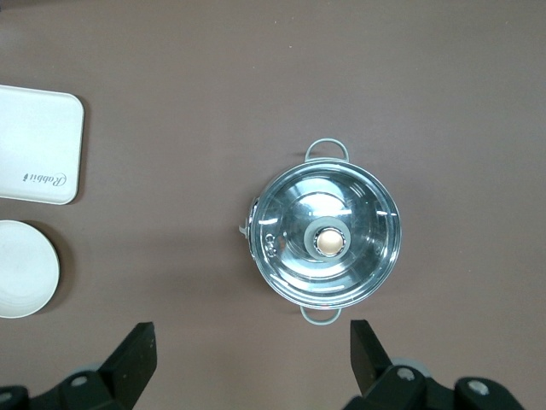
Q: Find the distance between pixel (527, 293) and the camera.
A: Seen from the camera, pixel (527, 293) lies at a depth of 66.2 cm.
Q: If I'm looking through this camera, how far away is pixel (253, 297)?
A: Relative to the camera, pixel (253, 297) sits at a depth of 67.6 cm.
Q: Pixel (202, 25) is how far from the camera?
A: Seen from the camera, pixel (202, 25) lies at a depth of 64.4 cm.
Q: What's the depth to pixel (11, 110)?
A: The camera sees pixel (11, 110) at a depth of 65.6 cm.
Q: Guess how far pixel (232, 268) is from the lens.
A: The camera sees pixel (232, 268) at a depth of 67.3 cm.
